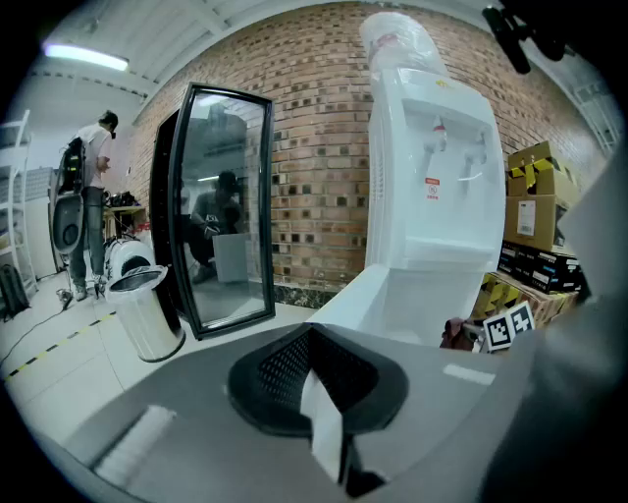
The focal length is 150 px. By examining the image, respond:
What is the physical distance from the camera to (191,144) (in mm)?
369

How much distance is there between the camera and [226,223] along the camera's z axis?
20.90 inches

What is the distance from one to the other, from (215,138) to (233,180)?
0.601 ft

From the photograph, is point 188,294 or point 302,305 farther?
point 302,305

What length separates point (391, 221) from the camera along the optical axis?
0.256m

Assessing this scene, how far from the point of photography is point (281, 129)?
25.35 inches

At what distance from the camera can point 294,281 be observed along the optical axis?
80.1 cm

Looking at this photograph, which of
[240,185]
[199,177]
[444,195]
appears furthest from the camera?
[240,185]

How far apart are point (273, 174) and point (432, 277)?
0.783m

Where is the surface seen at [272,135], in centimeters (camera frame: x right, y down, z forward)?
(-17.2, -48.2, 51.9)

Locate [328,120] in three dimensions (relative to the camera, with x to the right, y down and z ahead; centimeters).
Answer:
(7.2, -63.1, 58.4)

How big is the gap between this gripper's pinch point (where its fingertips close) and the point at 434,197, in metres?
0.318

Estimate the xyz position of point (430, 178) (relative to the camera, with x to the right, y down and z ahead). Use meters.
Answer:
(0.239, -0.146, 0.239)

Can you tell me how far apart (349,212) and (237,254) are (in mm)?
530

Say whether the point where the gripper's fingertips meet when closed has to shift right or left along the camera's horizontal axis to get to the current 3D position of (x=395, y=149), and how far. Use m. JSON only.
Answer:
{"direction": "right", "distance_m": 0.145}

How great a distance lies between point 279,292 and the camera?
0.823 metres

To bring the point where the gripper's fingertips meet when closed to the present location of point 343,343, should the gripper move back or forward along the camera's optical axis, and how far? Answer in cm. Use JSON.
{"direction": "back", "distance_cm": 3.7}

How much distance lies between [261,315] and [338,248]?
0.492 m

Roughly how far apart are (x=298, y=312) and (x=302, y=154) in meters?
0.809

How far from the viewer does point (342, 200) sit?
65.8 cm

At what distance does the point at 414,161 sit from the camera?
0.237m

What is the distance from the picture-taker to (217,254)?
528 millimetres

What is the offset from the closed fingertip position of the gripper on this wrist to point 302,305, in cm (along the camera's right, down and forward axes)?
(-6.8, 25.8, 69.2)

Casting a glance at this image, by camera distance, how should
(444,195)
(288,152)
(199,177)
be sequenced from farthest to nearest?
(288,152), (199,177), (444,195)

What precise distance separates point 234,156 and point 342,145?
1.571 ft

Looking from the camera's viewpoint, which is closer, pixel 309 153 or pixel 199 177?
pixel 199 177

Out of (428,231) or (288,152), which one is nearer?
(428,231)
